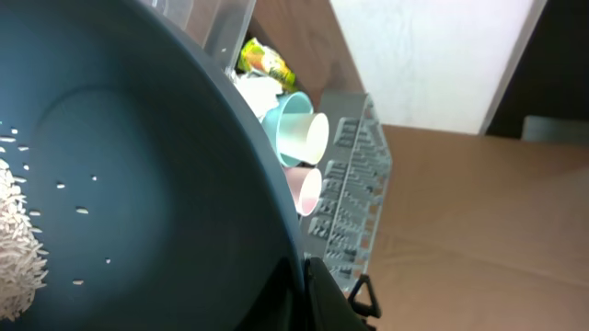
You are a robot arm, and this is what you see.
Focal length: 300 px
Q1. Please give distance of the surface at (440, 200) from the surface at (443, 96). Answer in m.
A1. My estimate is 0.37 metres.

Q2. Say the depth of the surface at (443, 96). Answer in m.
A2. The depth is 0.86 metres.

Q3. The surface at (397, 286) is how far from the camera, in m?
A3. Maybe 1.01 metres.

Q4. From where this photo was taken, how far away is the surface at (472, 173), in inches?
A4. Looks like 39 inches.

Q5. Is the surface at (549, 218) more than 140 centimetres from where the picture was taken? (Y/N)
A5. N

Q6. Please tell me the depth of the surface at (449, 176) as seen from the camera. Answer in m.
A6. Roughly 1.03 metres from the viewpoint.

